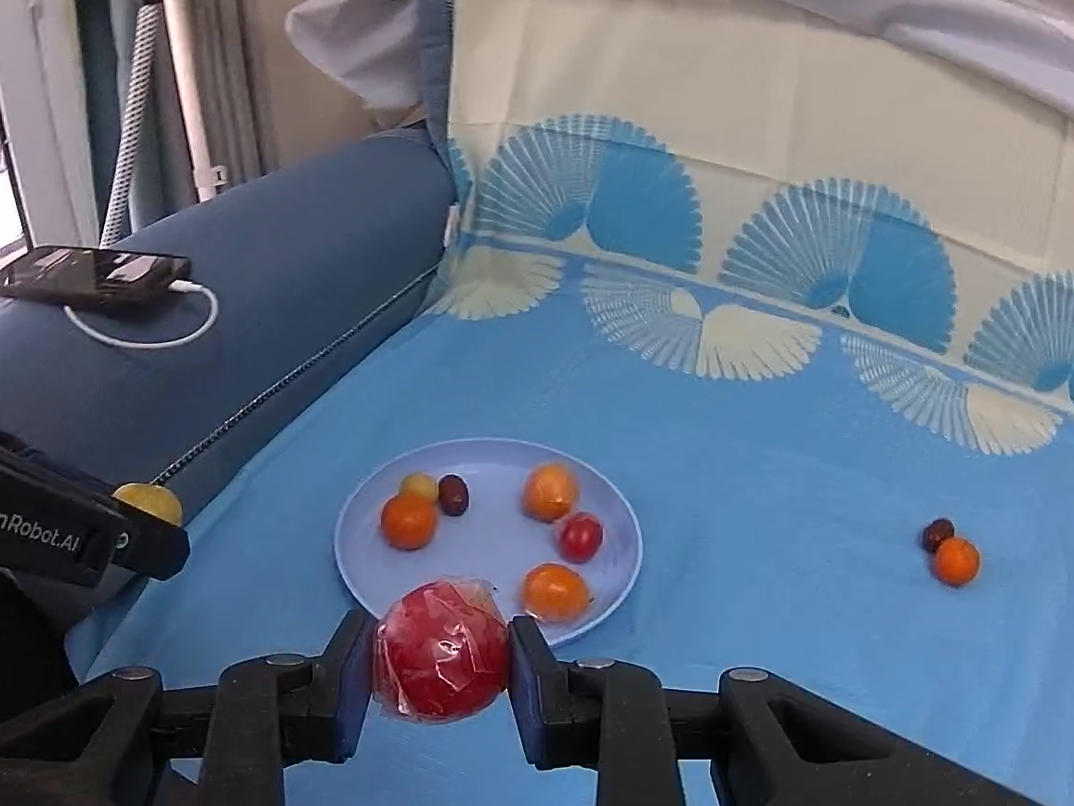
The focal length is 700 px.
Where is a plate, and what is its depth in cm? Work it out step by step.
Position in the image: (491, 543)
Opposite edges: (341, 511), (641, 559)
Size in the image = sqrt((641 - 341)**2 + (559 - 511)**2) = 304 px
True size ~ 20.3 cm
Depth = focal length * true size / size in the image = 700 * 20.3 / 304 = 46.7 cm
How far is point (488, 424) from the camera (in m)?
0.593
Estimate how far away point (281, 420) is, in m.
0.585
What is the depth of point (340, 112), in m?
1.067
